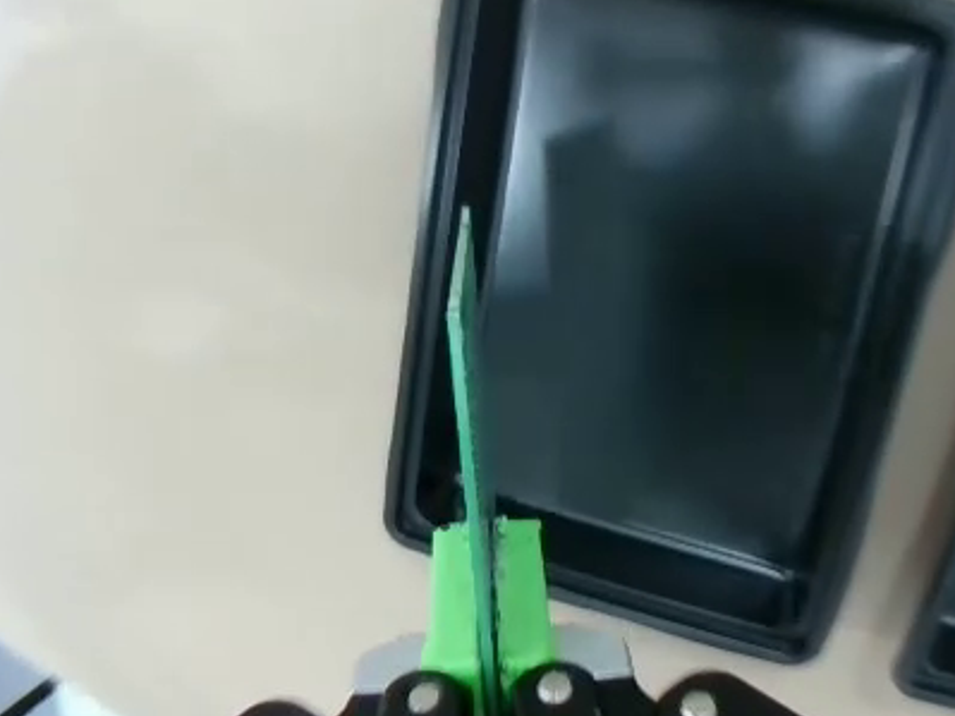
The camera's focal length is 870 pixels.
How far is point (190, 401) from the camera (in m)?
0.319
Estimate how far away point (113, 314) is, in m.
0.321
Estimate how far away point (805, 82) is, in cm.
21.9
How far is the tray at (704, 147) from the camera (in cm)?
22.9
